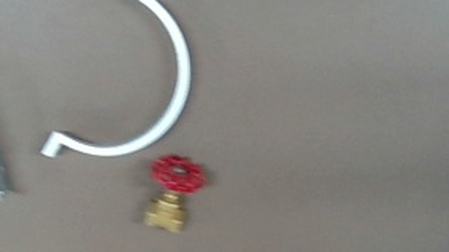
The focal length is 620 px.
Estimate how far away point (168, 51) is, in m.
0.60
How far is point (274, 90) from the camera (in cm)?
60.7
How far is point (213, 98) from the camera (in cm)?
60.7
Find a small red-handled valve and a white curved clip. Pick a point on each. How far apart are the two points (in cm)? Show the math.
Small red-handled valve: pixel (182, 177), depth ≈ 59.2 cm
White curved clip: pixel (59, 141), depth ≈ 59.4 cm
Offset in the image plane ≈ 12.3 cm
Depth offset = 59.4 - 59.2 = 0.2 cm
Straight-line distance = sqrt(offset in the image plane^2 + depth offset^2) = sqrt(12.3^2 + 0.2^2) = 12.3 cm
